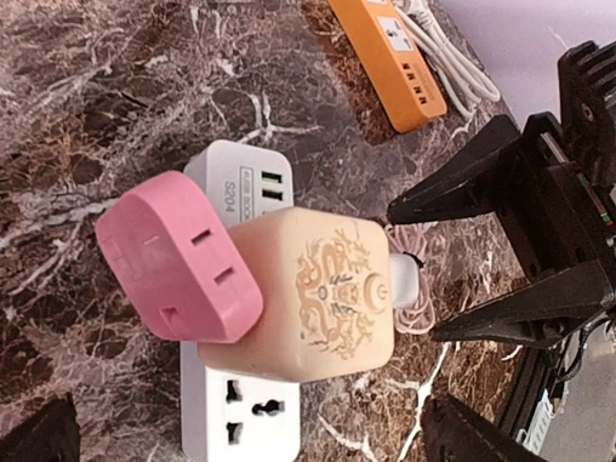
If the pink adapter at (x=175, y=260) and the beige cube adapter at (x=318, y=264) were swept rightward together in the camera's view, which of the pink adapter at (x=175, y=260) or the beige cube adapter at (x=318, y=264) would be at the back, liable to be bumped from behind? Answer: The pink adapter.
For an observer opposite the camera and looking at it, does the beige cube adapter at (x=318, y=264) appear to the right of the pink adapter at (x=175, y=260)? Answer: No.
